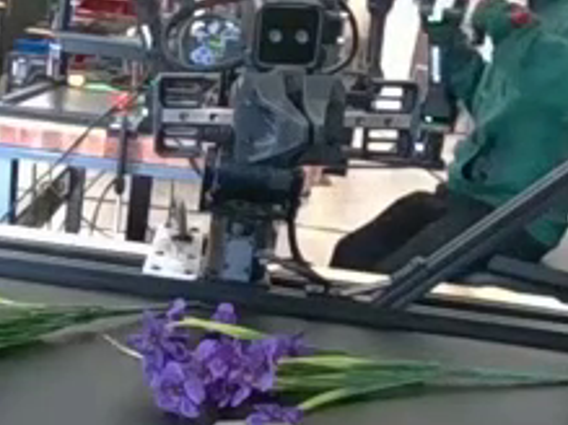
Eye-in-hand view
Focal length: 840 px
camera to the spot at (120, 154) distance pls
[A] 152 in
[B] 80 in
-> B
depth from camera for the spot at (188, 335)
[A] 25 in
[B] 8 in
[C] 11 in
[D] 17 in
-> A
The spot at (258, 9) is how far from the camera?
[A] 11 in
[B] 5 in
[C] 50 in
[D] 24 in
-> D
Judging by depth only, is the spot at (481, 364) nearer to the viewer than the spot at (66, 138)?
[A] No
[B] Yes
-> B
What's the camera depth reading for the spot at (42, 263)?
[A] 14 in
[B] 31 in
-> B
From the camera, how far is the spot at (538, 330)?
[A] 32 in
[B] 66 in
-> A
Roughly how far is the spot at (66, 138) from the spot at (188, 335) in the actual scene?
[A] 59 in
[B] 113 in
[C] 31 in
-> A
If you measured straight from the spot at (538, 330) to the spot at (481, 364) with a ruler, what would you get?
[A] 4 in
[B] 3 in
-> A
